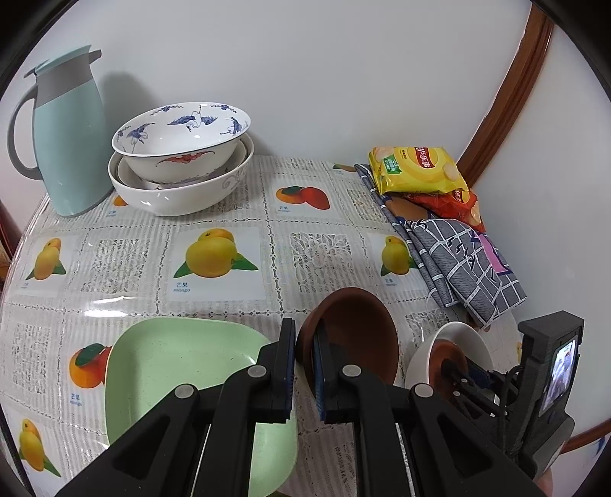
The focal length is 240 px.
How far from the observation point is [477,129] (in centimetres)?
41.8

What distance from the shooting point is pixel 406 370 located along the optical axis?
8.77 inches

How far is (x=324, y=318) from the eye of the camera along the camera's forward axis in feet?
0.409

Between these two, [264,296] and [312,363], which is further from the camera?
[264,296]

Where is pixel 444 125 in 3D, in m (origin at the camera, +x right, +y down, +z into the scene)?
(0.344, -0.337, 0.412)

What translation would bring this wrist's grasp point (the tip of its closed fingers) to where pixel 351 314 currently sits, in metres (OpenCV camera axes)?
(0.030, -0.006, 0.004)

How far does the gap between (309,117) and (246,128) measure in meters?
0.187

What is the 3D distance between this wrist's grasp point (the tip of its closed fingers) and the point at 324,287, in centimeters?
13.2

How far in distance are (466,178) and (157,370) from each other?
77.2 centimetres

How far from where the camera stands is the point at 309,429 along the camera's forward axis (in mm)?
170

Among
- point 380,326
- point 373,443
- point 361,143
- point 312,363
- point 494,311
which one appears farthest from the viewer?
point 361,143

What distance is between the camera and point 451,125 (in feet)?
1.354

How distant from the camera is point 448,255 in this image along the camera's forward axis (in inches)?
10.90

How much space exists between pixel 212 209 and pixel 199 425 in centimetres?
26.8

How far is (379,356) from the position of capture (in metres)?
0.129

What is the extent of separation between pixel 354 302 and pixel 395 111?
1.454 feet

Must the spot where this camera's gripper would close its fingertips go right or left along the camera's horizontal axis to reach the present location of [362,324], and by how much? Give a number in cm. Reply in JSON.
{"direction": "right", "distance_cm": 3.7}

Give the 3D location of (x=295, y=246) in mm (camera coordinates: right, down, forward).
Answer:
(-8, -24, 280)

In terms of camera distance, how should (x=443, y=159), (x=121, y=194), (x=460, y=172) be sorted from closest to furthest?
(x=121, y=194)
(x=443, y=159)
(x=460, y=172)

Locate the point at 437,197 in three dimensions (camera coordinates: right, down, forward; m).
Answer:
(0.265, -0.134, 0.388)

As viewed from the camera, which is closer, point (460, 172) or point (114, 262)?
point (114, 262)

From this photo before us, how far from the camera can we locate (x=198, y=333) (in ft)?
0.547

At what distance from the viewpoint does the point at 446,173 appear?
339mm

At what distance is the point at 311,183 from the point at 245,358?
0.958 ft

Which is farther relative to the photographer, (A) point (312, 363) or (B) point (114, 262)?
(B) point (114, 262)

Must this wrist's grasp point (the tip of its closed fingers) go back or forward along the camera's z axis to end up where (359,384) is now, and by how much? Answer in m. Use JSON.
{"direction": "back", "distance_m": 0.061}

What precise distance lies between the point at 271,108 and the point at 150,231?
276 mm
